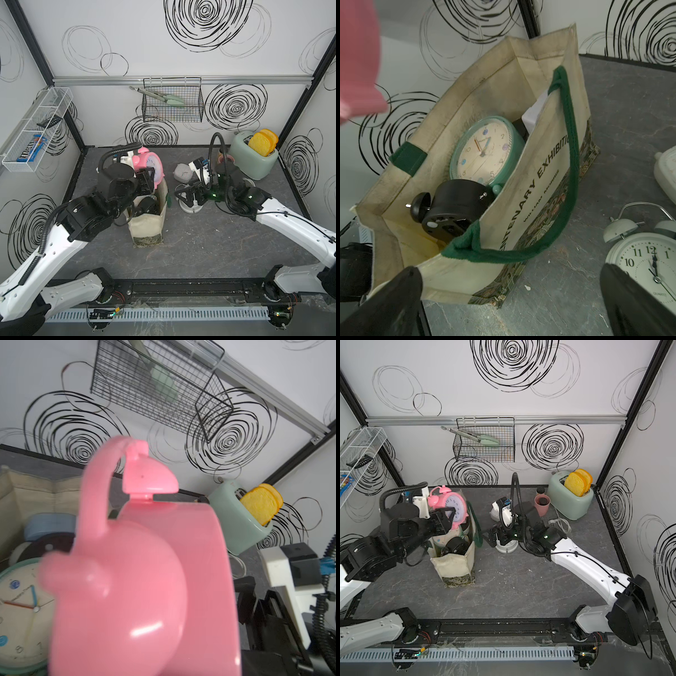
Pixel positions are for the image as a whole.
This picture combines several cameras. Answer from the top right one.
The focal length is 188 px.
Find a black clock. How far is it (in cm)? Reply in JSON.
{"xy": [457, 209], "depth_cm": 20.8}
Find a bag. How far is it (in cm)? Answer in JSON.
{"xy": [538, 163], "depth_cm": 20.1}
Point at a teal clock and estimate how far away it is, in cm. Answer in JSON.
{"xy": [486, 148], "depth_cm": 28.8}
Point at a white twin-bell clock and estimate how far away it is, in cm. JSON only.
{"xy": [663, 273], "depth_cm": 23.0}
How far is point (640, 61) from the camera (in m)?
0.493
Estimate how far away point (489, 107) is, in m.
0.337
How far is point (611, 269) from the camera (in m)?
0.091
